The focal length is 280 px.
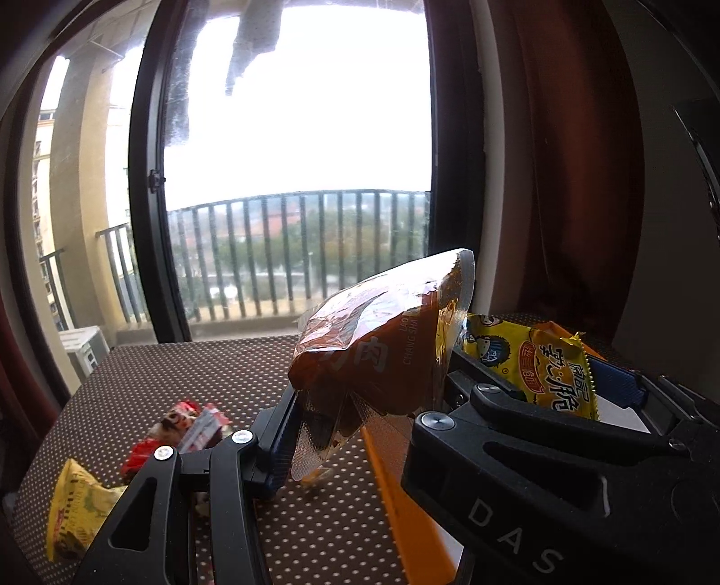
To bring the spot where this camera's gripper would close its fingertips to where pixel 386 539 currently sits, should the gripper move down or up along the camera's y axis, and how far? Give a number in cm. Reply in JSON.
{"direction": "down", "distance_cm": 17.4}

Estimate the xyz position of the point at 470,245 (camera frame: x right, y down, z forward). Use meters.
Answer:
(0.266, -0.174, 0.653)

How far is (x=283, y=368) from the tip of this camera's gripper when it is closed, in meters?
0.34

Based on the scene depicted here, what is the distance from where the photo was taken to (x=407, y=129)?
0.57 meters

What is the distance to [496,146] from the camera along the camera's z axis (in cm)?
50.1

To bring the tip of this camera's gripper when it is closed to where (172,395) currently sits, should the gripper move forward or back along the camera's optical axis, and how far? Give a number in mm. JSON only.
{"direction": "forward", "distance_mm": 225}

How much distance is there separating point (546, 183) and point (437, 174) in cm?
26.7

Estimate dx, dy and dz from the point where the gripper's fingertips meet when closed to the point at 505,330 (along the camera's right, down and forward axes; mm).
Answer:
(75, -26, 4)

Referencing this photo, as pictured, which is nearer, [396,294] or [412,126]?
[396,294]

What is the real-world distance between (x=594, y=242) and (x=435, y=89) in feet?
1.69

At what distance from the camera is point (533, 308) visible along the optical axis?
0.65m

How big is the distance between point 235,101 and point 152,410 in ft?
2.20

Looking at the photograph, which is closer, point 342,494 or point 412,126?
point 342,494

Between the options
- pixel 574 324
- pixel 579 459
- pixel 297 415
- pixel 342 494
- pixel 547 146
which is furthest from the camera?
pixel 574 324

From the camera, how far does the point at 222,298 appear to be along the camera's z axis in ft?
2.24

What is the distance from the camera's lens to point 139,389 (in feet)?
1.17

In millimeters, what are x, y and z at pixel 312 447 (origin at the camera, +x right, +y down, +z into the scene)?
(-21, 54, 101)

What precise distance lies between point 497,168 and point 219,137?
658 mm

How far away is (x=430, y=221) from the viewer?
26.28 inches

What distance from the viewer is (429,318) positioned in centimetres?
9.9

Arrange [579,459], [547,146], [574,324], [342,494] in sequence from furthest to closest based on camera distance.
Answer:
[574,324] > [547,146] > [342,494] > [579,459]

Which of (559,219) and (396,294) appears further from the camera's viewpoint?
(559,219)

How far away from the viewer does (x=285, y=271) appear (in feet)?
2.28

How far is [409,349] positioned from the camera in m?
0.10

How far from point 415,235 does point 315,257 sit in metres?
0.27

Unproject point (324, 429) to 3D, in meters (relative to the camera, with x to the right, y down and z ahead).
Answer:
(-0.016, 0.045, 0.101)

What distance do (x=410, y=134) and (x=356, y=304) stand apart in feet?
2.14
